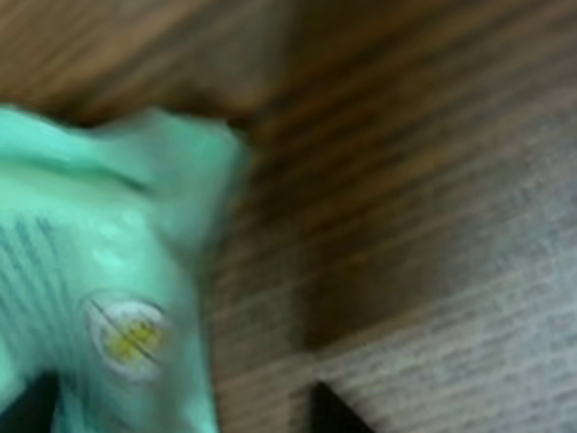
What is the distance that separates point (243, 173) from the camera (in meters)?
0.10

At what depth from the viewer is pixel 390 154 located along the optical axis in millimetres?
94

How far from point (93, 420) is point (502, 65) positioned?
0.271 ft

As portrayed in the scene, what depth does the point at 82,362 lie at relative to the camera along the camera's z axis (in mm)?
97

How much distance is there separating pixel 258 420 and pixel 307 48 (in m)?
0.07

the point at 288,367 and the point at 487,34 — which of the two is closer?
the point at 487,34

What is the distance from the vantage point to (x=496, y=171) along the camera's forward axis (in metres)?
0.09

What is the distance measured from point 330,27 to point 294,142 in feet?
0.06

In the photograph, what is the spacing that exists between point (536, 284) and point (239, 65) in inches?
2.19

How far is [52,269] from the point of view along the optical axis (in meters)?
0.09

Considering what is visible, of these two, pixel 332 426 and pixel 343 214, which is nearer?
pixel 332 426

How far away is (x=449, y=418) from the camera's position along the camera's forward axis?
0.367 feet

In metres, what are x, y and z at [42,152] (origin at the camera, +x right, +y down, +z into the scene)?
(-0.038, -0.010, 0.090)

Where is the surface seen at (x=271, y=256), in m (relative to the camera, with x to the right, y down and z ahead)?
(-0.003, 0.006, 0.102)

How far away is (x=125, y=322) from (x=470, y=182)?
56mm

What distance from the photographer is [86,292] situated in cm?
9.3

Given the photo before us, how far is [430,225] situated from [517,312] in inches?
0.77

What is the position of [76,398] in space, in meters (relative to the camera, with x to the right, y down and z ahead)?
(-0.035, 0.030, 0.099)

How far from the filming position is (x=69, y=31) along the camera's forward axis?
0.294ft

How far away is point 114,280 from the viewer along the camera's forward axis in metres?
0.09

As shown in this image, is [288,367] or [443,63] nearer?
[443,63]
